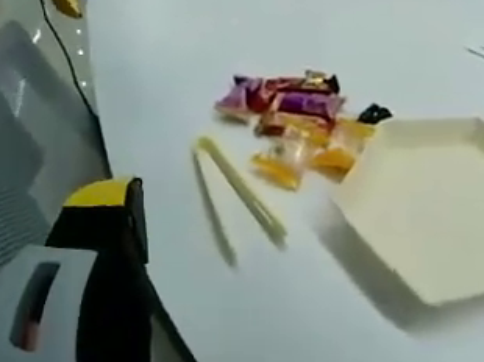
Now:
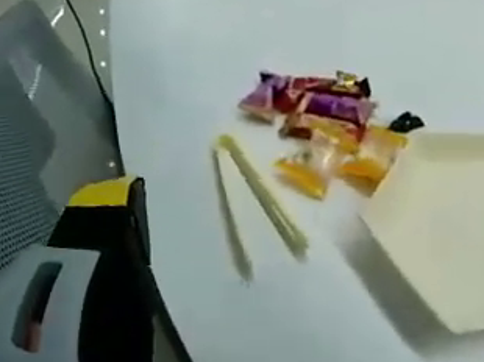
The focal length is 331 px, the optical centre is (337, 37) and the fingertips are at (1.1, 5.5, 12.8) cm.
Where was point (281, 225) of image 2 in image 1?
[260, 216]
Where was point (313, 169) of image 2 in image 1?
[286, 163]
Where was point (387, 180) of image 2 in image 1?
[356, 168]
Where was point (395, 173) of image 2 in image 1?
[364, 162]
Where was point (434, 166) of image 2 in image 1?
[403, 152]
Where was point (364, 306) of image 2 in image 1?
[343, 286]
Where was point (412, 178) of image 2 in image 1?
[381, 165]
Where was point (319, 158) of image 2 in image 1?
[291, 152]
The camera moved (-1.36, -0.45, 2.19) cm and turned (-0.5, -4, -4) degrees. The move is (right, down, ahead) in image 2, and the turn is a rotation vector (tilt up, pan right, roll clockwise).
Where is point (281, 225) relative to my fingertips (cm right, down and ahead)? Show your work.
In image 1: (260, 216)
Lens distortion: too large to triangulate
Depth by eye ~ 23.4 cm
Right of the camera ~ -4.6 cm
Down from the camera ~ 15.2 cm
Offset = (right, down, depth) - fingertips = (-4.6, 15.2, 23.4) - (1.1, 5.5, 12.8) = (-5.7, 9.7, 10.6) cm
Is that point where the fingertips would close? no
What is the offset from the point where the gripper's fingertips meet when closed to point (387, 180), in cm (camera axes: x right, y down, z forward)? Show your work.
In image 1: (356, 168)
Lens distortion: too large to triangulate
Depth by eye ~ 25.0 cm
Right of the camera ~ 4.1 cm
Down from the camera ~ 11.7 cm
Offset = (right, down, depth) - fingertips = (4.1, 11.7, 25.0) - (1.1, 5.5, 12.8) = (3.0, 6.2, 12.2) cm
Is that point where the fingertips would close? no
